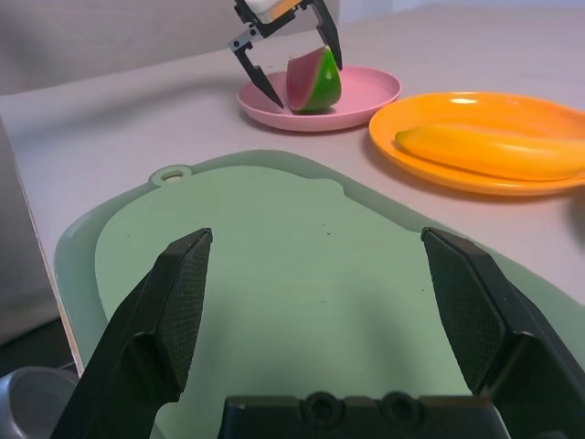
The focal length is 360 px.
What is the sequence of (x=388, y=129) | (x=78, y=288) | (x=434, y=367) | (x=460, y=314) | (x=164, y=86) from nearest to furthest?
(x=460, y=314), (x=434, y=367), (x=78, y=288), (x=388, y=129), (x=164, y=86)

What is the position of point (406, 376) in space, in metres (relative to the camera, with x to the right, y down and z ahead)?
(0.054, 0.071, 0.162)

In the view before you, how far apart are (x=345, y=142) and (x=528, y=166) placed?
158mm

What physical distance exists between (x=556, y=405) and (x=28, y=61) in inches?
39.57

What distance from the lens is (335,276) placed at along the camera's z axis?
0.215 meters

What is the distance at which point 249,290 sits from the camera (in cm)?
21.1

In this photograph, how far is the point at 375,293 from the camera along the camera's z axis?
0.202m

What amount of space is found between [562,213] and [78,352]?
1.029 ft

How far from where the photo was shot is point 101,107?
494mm

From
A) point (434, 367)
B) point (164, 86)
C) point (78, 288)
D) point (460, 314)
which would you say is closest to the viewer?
point (460, 314)

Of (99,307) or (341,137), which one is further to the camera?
(341,137)

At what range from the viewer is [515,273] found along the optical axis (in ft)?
0.674

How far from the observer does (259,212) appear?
10.64 inches

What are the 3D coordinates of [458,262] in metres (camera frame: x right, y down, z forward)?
(0.048, 0.012, 0.102)

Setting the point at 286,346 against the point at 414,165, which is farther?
the point at 414,165

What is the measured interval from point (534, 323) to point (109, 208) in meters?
0.299

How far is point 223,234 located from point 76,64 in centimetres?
80.2

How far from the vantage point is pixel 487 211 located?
0.251 meters

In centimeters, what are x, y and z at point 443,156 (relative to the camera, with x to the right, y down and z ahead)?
(12.1, -4.8, 27.9)

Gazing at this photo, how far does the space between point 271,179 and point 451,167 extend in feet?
0.473

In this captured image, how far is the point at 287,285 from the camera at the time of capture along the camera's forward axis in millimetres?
211

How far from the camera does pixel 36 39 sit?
0.760m

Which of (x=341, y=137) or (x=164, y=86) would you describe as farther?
(x=164, y=86)
